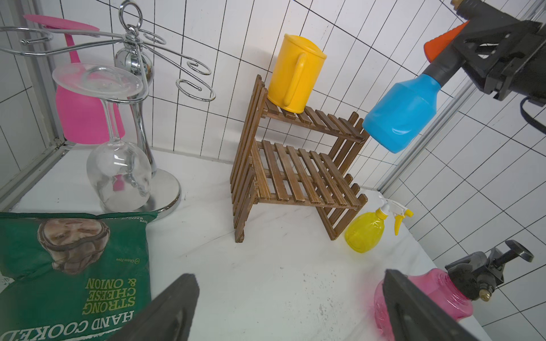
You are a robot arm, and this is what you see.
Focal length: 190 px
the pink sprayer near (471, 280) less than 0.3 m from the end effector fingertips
No
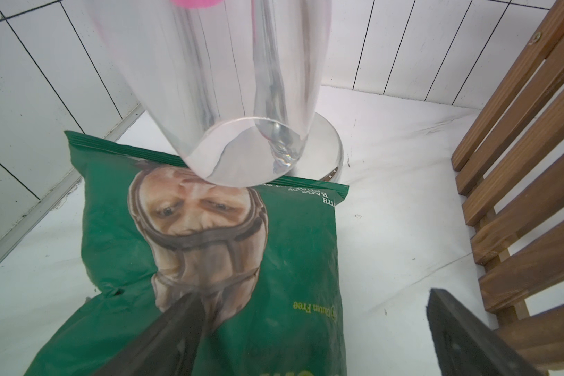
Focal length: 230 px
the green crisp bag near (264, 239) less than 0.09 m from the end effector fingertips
Yes
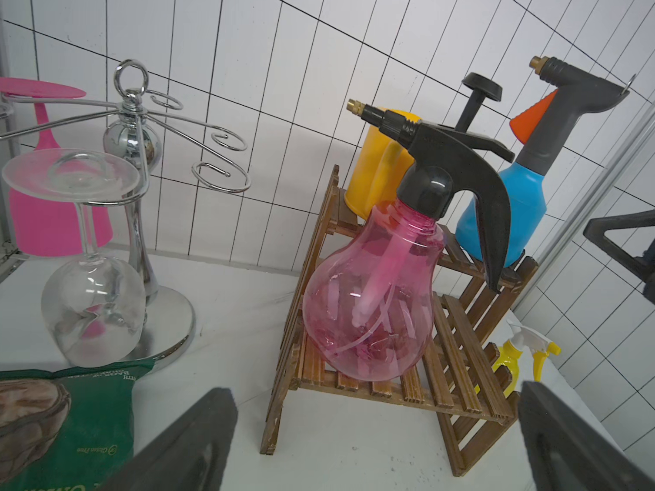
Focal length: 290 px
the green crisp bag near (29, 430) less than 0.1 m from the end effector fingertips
No
